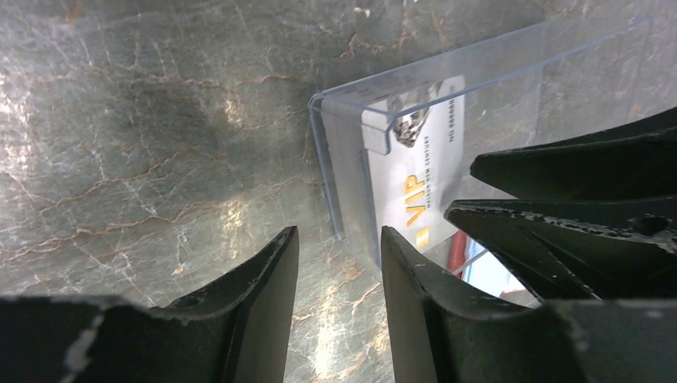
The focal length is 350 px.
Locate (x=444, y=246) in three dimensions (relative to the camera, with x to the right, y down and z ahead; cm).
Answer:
(7.9, 4.2, 27.2)

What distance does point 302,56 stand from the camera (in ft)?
0.515

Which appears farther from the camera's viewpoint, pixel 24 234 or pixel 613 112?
pixel 613 112

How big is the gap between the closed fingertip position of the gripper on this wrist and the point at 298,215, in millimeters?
44

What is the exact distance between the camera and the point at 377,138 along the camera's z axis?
141mm

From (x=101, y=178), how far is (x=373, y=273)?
165 mm

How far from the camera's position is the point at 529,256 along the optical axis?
0.155 meters

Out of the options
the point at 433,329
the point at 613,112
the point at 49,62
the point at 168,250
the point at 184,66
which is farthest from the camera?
the point at 613,112

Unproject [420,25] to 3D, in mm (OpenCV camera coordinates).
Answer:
(41, -91, 186)

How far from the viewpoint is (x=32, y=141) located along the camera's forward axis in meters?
0.116

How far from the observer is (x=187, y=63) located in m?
0.133

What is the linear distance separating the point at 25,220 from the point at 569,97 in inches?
14.50

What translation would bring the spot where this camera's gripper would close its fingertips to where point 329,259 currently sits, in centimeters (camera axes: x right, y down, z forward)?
(-0.7, 2.2, 6.1)

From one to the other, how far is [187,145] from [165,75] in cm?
2.8

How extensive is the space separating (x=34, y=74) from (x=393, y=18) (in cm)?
15.0

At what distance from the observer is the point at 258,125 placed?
157mm

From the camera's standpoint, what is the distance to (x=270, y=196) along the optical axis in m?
0.173

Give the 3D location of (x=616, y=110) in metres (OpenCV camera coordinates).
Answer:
(0.286, -0.087, 0.359)

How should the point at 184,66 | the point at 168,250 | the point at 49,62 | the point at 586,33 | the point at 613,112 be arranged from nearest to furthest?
1. the point at 49,62
2. the point at 184,66
3. the point at 168,250
4. the point at 586,33
5. the point at 613,112

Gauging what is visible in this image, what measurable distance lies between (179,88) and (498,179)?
162mm

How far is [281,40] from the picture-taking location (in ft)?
0.489

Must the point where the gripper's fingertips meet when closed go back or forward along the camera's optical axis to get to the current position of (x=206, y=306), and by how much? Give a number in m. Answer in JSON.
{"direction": "back", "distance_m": 0.080}

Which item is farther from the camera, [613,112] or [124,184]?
[613,112]

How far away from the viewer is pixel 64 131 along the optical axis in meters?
0.120

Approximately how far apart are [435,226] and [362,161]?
0.061 m

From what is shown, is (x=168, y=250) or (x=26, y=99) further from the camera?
(x=168, y=250)

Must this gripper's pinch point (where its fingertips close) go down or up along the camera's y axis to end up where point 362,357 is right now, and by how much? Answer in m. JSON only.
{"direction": "down", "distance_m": 0.108}
